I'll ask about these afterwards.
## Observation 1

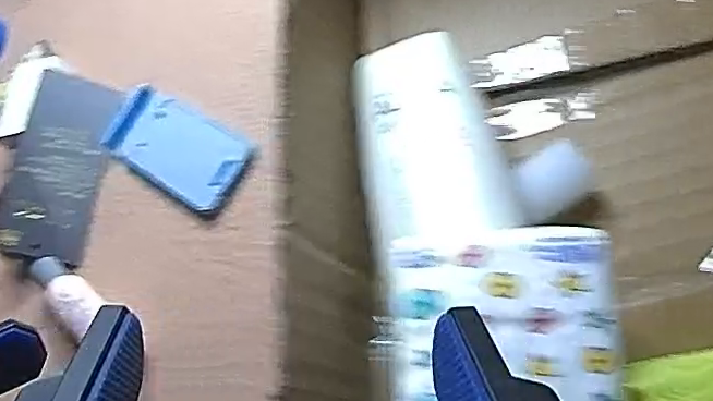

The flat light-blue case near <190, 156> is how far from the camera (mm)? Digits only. 293
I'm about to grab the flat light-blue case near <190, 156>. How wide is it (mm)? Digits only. 41
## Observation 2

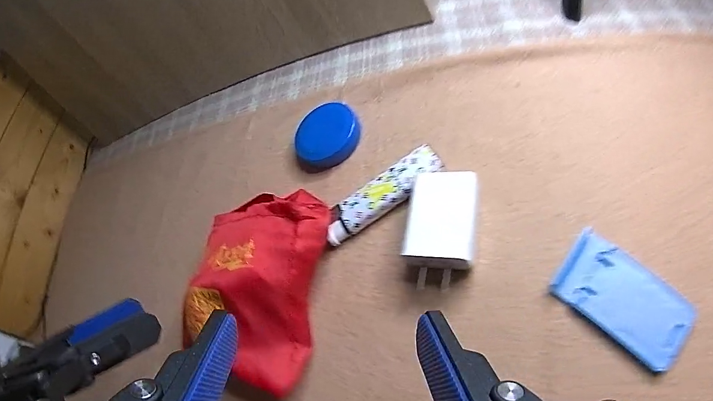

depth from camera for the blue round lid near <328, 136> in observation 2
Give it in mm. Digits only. 252
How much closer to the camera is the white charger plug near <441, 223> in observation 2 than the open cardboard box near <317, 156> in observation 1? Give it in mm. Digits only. 38
